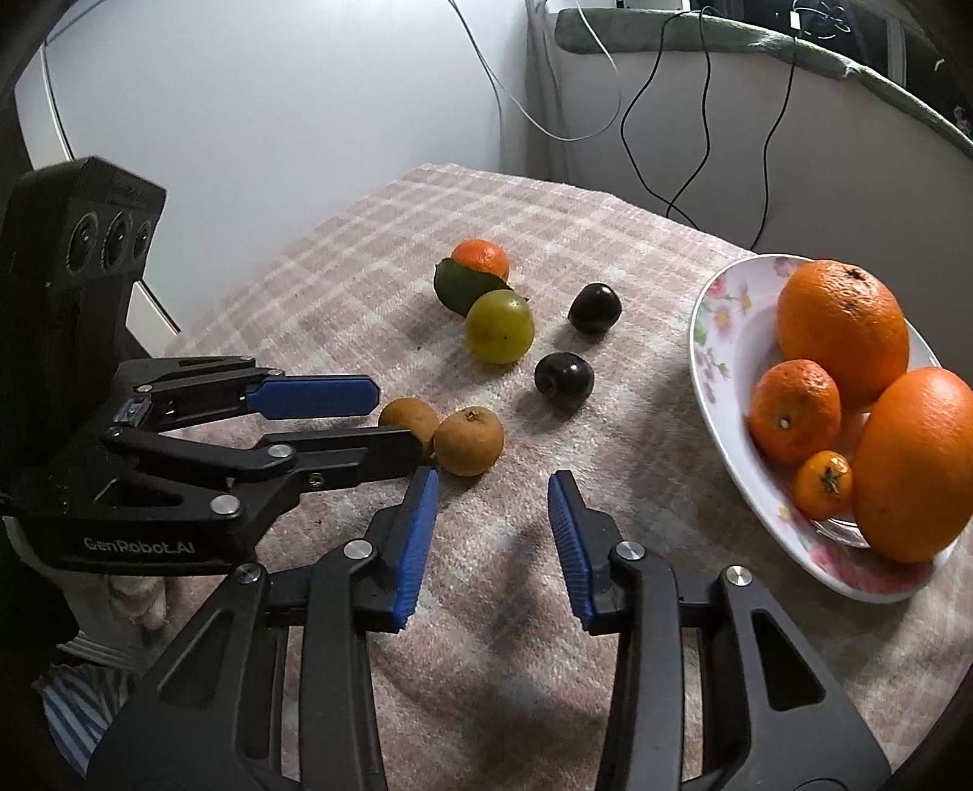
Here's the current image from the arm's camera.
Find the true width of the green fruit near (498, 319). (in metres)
Probably around 0.031 meters.
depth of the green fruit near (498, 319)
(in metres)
Looks like 0.165 meters.
